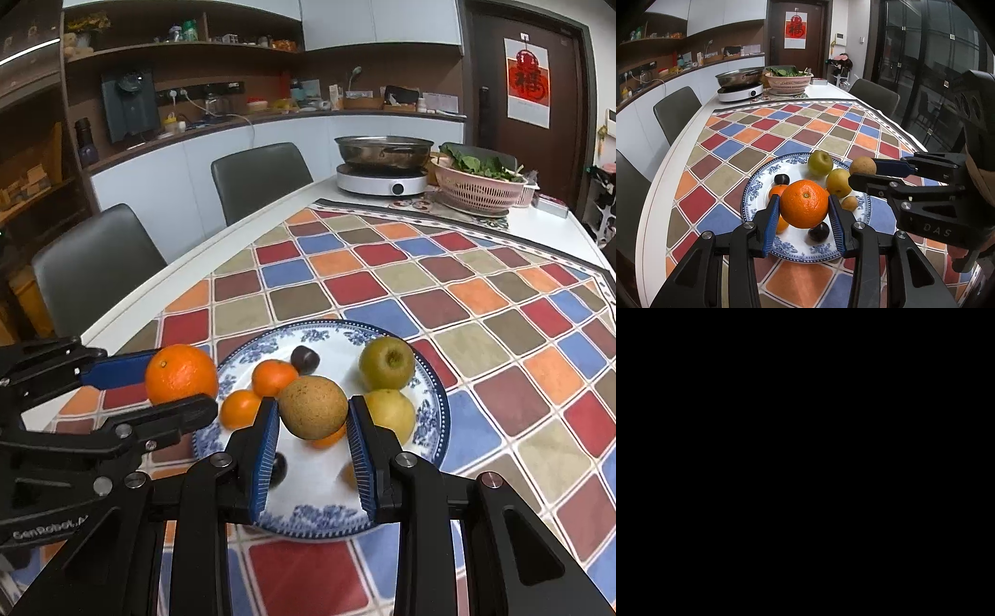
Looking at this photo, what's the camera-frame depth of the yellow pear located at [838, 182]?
22.1 cm.
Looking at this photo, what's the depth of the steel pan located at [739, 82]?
55.0 cm.
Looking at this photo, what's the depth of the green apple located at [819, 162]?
25.1 cm.
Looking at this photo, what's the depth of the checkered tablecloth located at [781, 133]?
39.7 cm.
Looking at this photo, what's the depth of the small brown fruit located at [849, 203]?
21.2 cm.
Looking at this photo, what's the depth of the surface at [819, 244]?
17.6 cm.
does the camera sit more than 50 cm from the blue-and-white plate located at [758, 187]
No.
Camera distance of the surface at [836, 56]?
179.2 cm.
